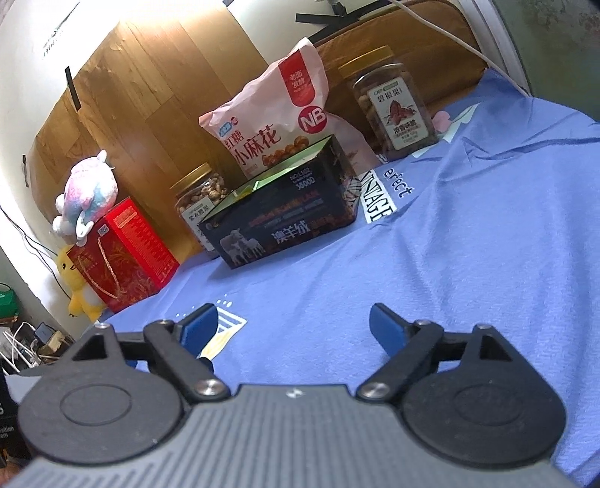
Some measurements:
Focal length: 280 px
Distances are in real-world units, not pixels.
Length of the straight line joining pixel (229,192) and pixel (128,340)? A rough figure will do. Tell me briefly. It's about 18 in.
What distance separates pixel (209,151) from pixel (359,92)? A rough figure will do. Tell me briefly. They're about 12 in apart.
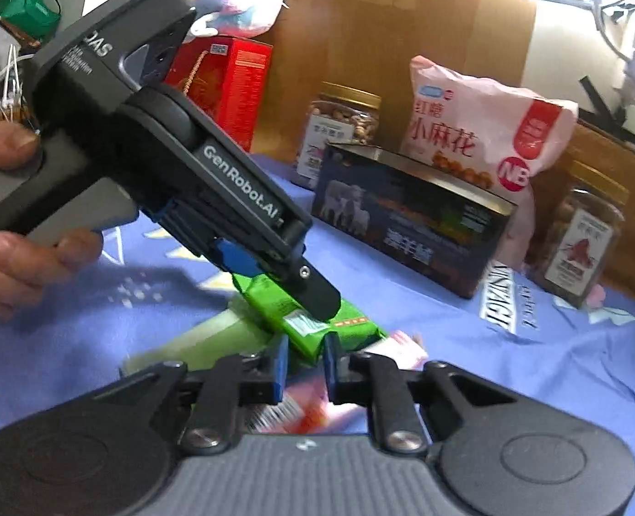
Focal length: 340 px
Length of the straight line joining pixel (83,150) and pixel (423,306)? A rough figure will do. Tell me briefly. It's about 10 in.
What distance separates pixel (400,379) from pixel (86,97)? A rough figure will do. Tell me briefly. They're about 6 in apart.
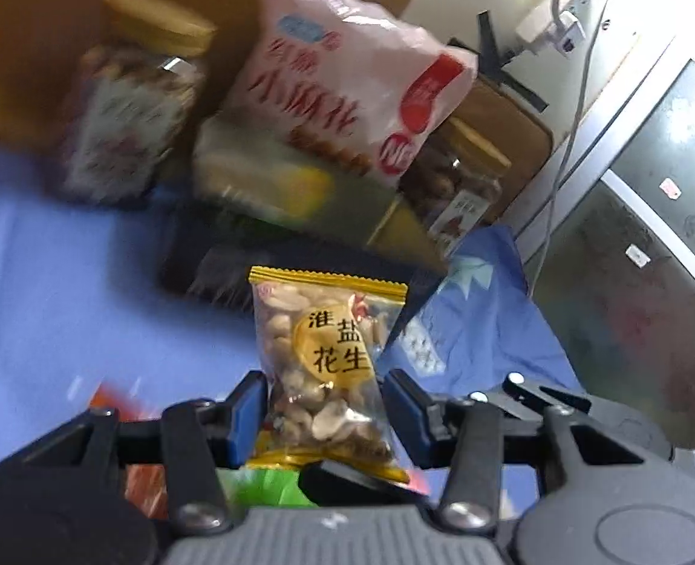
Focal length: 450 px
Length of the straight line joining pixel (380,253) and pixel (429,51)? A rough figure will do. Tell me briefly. It's about 8 in.
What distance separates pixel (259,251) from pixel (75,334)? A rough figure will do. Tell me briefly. They're about 5 in apart.
